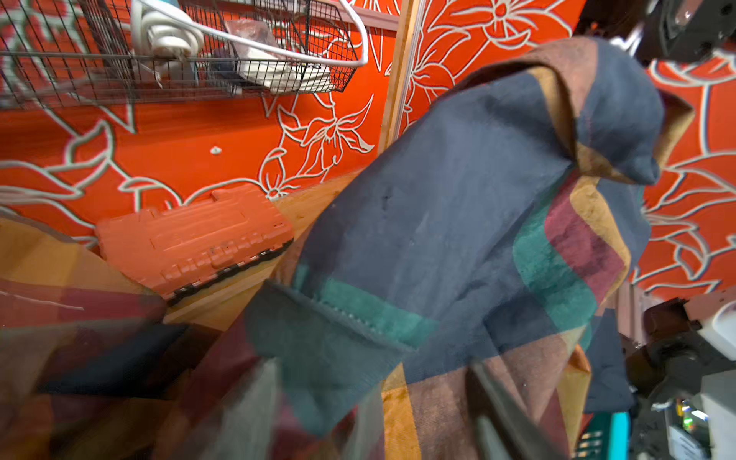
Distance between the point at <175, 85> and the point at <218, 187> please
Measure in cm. 25.0
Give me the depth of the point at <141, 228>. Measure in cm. 43.4
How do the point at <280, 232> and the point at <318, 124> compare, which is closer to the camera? point at <280, 232>
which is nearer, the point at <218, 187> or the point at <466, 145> point at <466, 145>
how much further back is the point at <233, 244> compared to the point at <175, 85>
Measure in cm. 9.4
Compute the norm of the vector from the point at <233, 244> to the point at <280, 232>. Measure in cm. 8.1
